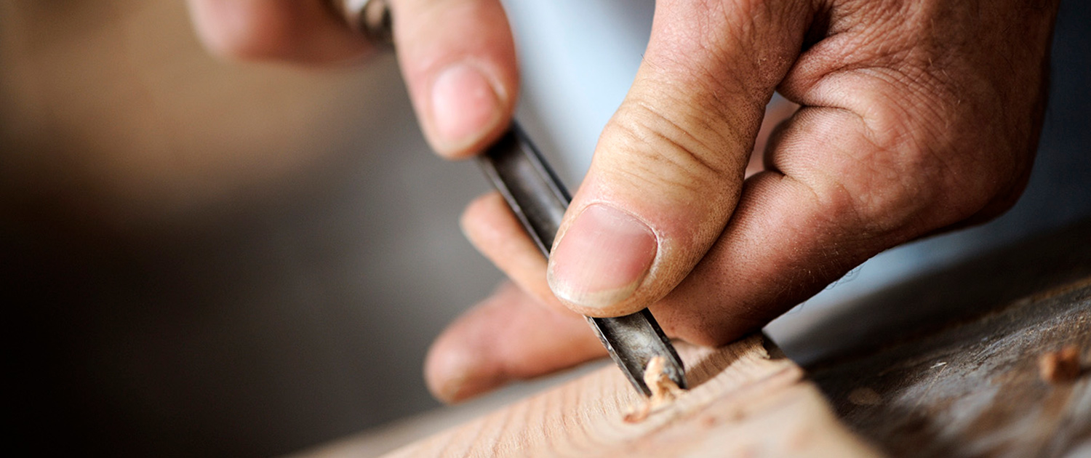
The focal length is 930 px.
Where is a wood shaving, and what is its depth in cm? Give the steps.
Location: (657, 388)
Edge pixels: (639, 421), (665, 360)
Size in the image = √((665 - 639)² + (421 - 360)²) = 66 px
True size ≈ 1.1 cm
Depth = focal length × true size / size in the image = 930 × 1.1 / 66 = 15.5 cm
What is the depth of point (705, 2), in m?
0.17
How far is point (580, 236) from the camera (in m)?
0.17
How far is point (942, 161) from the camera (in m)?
0.18
